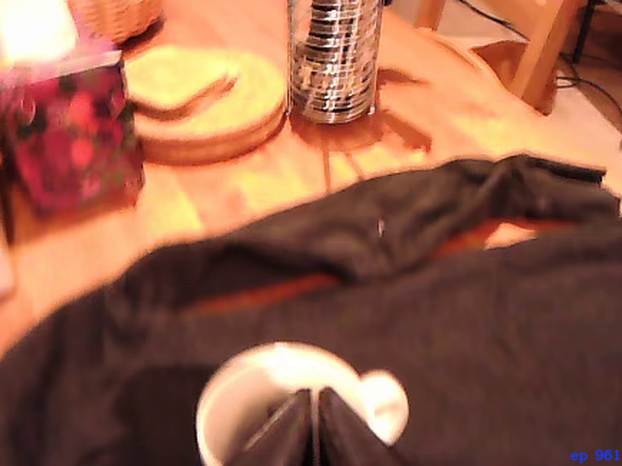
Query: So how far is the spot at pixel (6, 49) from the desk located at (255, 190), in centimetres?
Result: 23.4 cm
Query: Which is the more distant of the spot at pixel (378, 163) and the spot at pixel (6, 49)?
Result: the spot at pixel (378, 163)
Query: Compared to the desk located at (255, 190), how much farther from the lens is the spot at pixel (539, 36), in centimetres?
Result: 24.0 cm
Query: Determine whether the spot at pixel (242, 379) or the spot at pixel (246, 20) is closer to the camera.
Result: the spot at pixel (242, 379)
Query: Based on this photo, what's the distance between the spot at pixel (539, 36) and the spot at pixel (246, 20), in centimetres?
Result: 40.3 cm
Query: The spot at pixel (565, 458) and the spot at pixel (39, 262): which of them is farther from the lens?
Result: the spot at pixel (39, 262)
